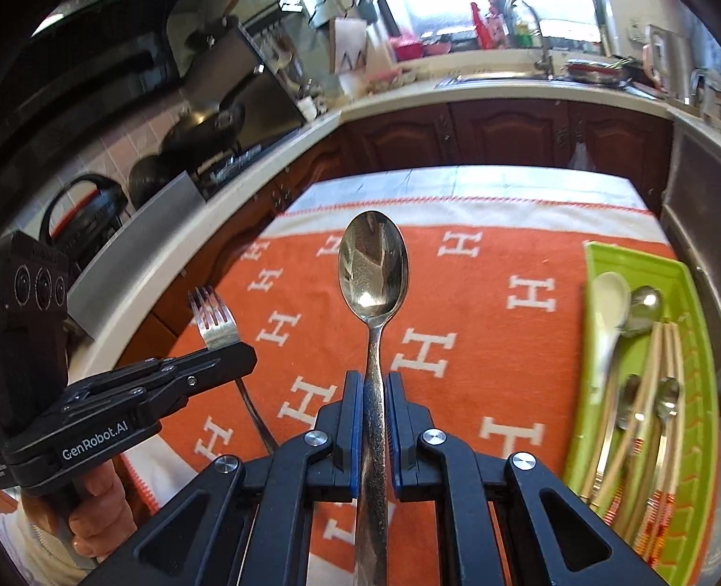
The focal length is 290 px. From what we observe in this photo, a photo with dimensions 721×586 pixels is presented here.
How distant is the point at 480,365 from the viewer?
0.218 m

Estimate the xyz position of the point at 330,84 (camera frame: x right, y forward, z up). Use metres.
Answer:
(-0.128, 0.947, 0.837)

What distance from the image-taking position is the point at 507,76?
84.0 cm

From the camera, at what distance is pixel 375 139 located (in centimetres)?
90.4

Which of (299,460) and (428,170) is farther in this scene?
(428,170)

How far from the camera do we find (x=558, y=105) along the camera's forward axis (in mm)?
571

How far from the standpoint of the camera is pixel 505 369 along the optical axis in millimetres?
207

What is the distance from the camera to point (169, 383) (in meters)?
0.105

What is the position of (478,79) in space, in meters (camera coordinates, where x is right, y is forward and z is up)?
(0.451, 0.846, 0.852)

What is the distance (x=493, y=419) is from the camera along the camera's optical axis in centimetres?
18.4

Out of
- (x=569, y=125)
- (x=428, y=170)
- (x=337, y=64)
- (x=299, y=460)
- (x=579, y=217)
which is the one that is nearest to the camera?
(x=299, y=460)

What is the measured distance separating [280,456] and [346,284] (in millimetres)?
95

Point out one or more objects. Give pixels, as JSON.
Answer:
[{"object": "green tray", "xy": [690, 288]}]

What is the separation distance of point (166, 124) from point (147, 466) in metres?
1.146

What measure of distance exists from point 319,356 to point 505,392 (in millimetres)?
175

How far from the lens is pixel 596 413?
149 mm

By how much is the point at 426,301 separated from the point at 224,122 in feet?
2.340

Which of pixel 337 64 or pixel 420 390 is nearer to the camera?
pixel 420 390
